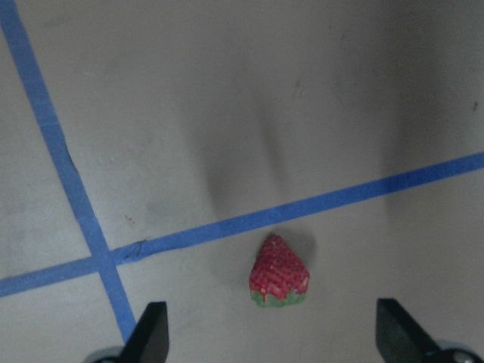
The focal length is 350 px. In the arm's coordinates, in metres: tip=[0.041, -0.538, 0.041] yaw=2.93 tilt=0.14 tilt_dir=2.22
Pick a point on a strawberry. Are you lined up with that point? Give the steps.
Strawberry: pixel (280, 275)
Where the gripper would land: (263, 291)
Offset right in the image ≈ 0.009 m
Offset up in the image ≈ 0.007 m
Image right, in the arm's axes = (cos(yaw), sin(yaw)) = (cos(2.93), sin(2.93)) = (-0.978, 0.210)
Image up, in the arm's axes = (-sin(yaw), cos(yaw)) = (-0.210, -0.978)
Move = offset right × image right + offset up × image up = 0.009 × (-0.978, 0.210) + 0.007 × (-0.210, -0.978) = (-0.010, -0.005) m
Goal = tip + move = (0.041, -0.538) + (-0.010, -0.005) = (0.031, -0.543) m
Distance to move = √((-0.010)² + (-0.005)²) = 0.011 m
Lined up (within 0.02 m)? 0.011 < 0.02, so yes
